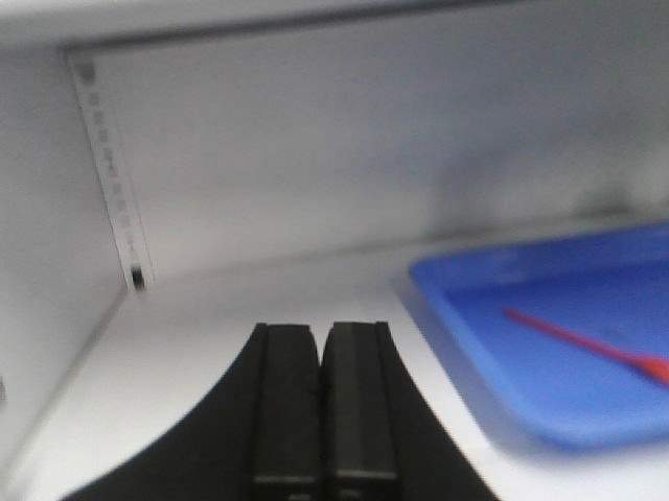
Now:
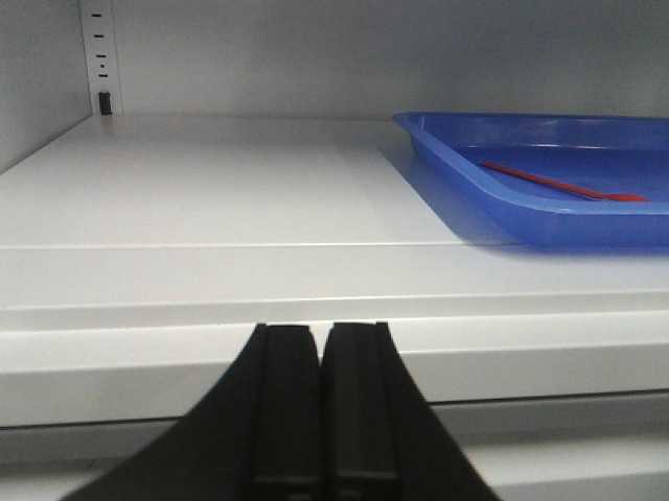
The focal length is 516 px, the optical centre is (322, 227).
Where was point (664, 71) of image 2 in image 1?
out of view
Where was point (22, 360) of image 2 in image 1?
out of view
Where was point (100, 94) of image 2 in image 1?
[132, 270]
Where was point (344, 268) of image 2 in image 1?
out of view
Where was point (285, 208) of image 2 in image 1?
hidden
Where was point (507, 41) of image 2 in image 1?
[506, 153]
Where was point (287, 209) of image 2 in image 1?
hidden
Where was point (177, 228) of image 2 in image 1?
hidden
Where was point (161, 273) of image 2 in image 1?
out of view
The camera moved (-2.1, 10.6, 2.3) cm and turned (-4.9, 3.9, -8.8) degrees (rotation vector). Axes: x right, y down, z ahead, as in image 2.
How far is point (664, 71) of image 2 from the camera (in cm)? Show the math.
Same point in image 1: out of view, so can't triangulate
Estimated depth ~ 64.3 cm
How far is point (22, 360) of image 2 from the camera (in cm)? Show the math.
Same point in image 1: out of view, so can't triangulate
Estimated depth ~ 18.4 cm
